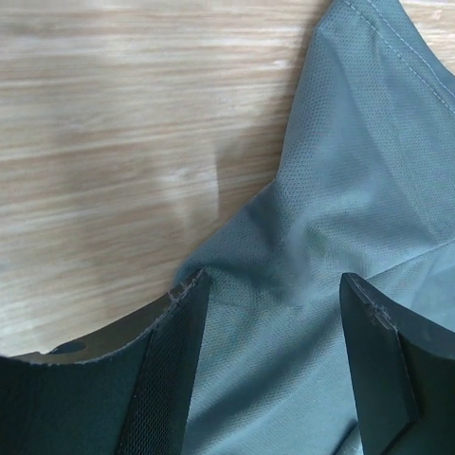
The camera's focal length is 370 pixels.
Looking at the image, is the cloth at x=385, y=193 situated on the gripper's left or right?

Right

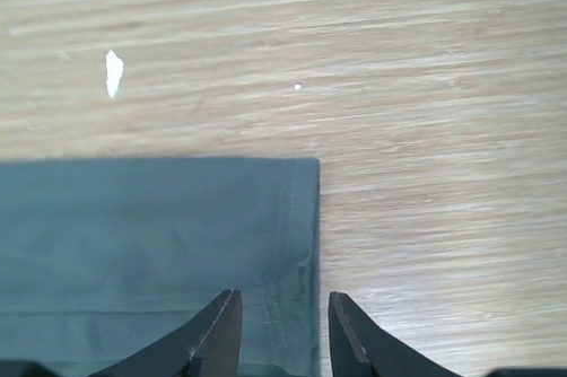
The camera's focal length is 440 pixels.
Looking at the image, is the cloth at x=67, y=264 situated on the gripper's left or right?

Left

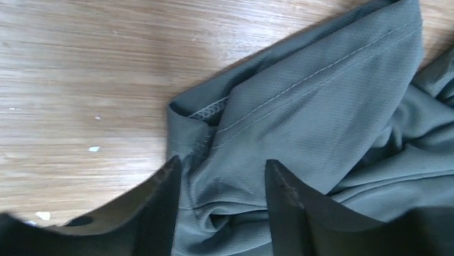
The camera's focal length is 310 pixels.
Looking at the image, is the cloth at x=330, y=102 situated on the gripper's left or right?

Right

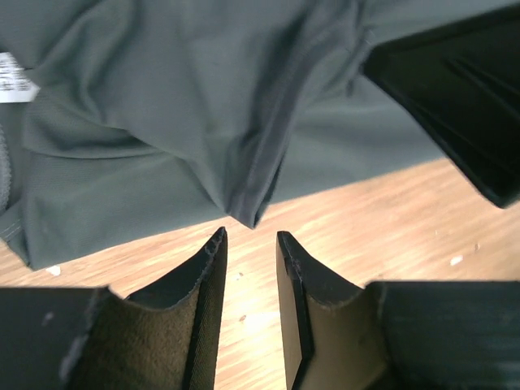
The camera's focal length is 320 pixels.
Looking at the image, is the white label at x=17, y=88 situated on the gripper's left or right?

Left

